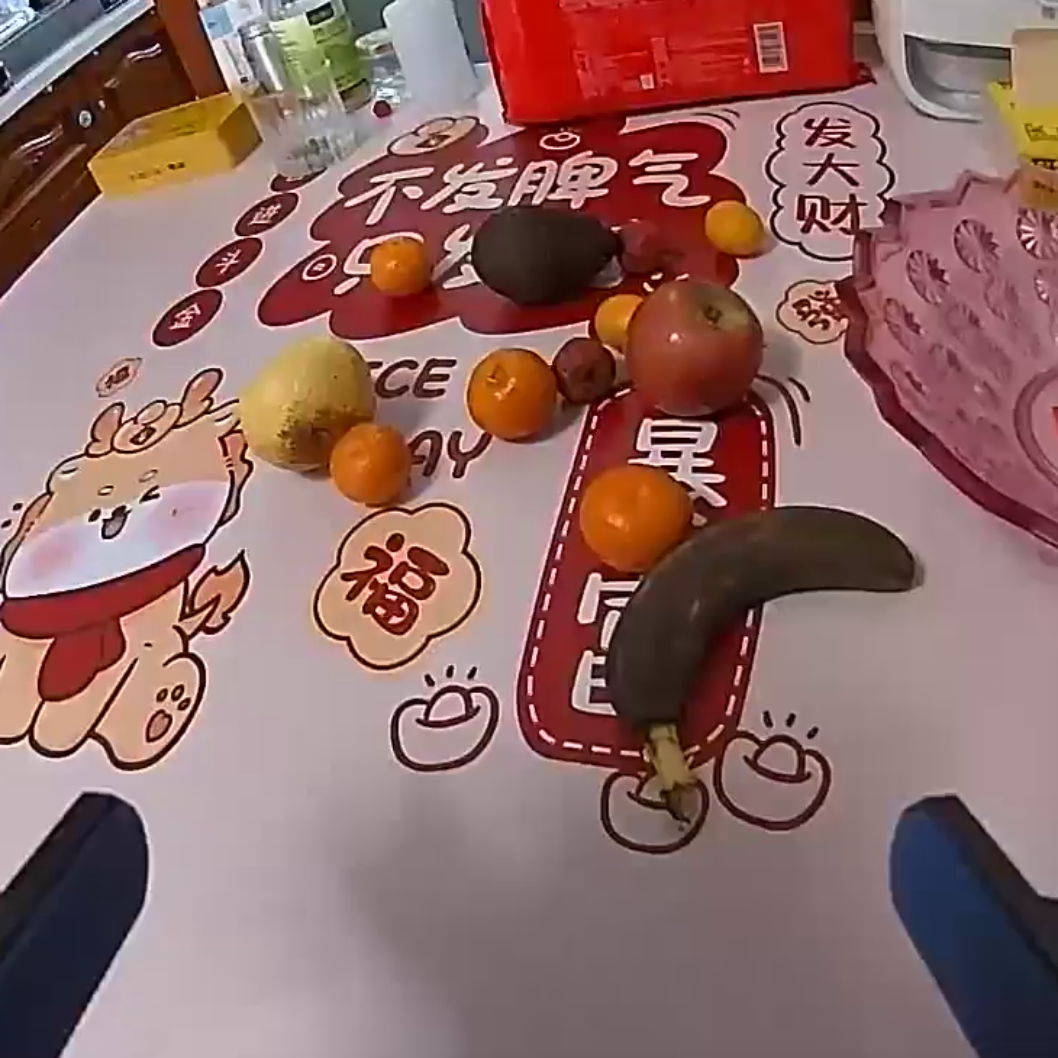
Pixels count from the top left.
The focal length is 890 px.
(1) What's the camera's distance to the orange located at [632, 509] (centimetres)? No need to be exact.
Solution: 36 centimetres.
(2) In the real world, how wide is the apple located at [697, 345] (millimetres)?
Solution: 63 millimetres.
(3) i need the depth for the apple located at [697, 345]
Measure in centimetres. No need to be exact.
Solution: 38 centimetres.
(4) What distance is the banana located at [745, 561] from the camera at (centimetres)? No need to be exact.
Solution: 34 centimetres.
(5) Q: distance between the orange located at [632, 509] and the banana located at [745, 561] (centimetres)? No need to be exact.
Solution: 5 centimetres.
